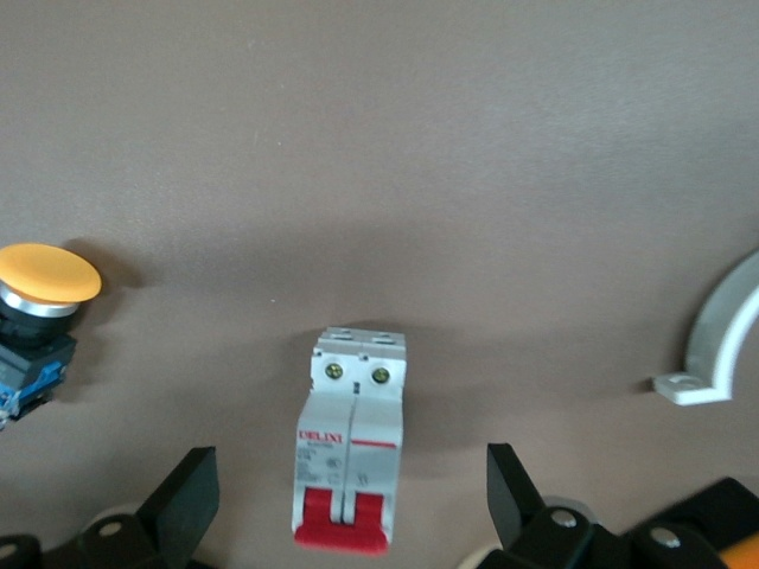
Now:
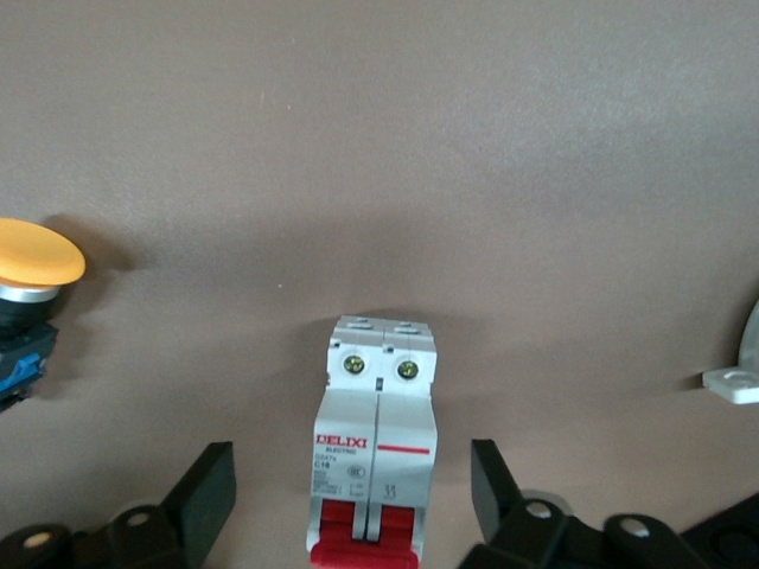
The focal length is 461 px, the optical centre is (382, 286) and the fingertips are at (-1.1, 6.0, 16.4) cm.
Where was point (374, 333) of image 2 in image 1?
[353, 343]
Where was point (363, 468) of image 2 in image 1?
[339, 460]
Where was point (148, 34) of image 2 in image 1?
[155, 84]
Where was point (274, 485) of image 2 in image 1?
[266, 473]
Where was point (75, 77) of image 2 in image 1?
[92, 120]
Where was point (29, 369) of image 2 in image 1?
[51, 375]
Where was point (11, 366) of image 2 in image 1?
[36, 373]
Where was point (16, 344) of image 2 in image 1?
[40, 353]
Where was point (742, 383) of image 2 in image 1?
[687, 386]
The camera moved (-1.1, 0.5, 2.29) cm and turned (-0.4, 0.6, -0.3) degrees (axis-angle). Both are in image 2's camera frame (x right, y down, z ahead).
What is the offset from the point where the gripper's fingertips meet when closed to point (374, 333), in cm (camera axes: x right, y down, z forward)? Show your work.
Same point in image 1: (353, 343)
Lens distortion: small
Without the rotation = (353, 343) rotated by (0.4, -0.6, 0.3) degrees = (348, 340)
Disparity in x = 348 - 374 = -26 px
Pixels from centre = 348 - 382 = -34 px
Depth = (focal length × move right - pixels from centre × move ahead) / disparity = (461 × (-1.1) - (-34) × 2.29) / (-26) = (-507.1 - (-77.86)) / (-26) = -429.24 / (-26) = 16.5 cm
Right of the camera = (x - centre x) × depth / focal length = (374 - 382) × 16.5 / 461 = -0.3 cm
Down from the camera = (y - centre y) × depth / focal length = (333 - 286) × 16.5 / 461 = 1.7 cm
From the fingertips = (right, down, depth) - fingertips = (-0.3, 1.7, 16.5) - (-1.1, 6.0, 16.4) = (0.8, -4.3, 0.1) cm
If I closed now, would that point be between the fingertips? no
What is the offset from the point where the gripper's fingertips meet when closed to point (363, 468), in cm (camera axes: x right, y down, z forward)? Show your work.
Same point in image 1: (339, 460)
Lens distortion: small
Without the rotation = (339, 460) rotated by (0.4, -0.6, 0.3) degrees = (333, 456)
Disparity in x = 333 - 363 = -30 px
Pixels from centre = 333 - 382 = -49 px
Depth = (focal length × move right - pixels from centre × move ahead) / disparity = (461 × (-1.1) - (-49) × 2.29) / (-30) = (-507.1 - (-112.21)) / (-30) = -394.89 / (-30) = 13.2 cm
Right of the camera = (x - centre x) × depth / focal length = (363 - 382) × 13.2 / 461 = -0.5 cm
Down from the camera = (y - centre y) × depth / focal length = (468 - 286) × 13.2 / 461 = 5.2 cm
From the fingertips = (right, down, depth) - fingertips = (-0.5, 5.2, 13.2) - (-1.1, 6.0, 16.4) = (0.6, -0.8, -3.2) cm
If I closed now, would that point be between the fingertips? maybe
